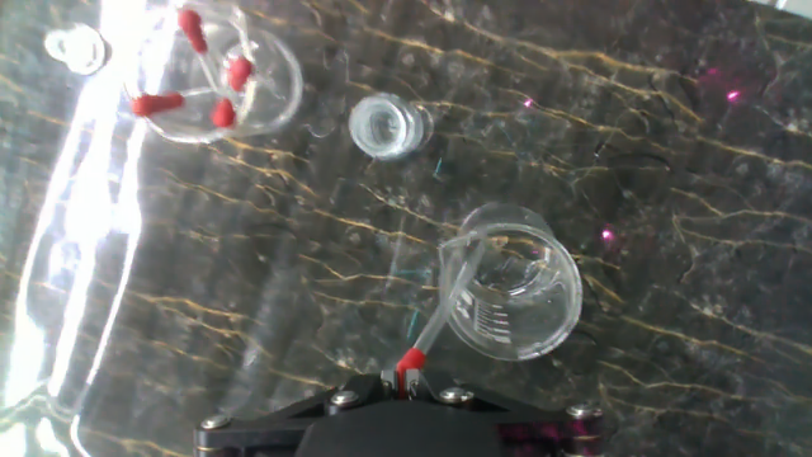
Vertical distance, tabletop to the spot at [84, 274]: 0 centimeters
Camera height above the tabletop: 45 centimeters
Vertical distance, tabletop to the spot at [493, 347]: 11 centimeters
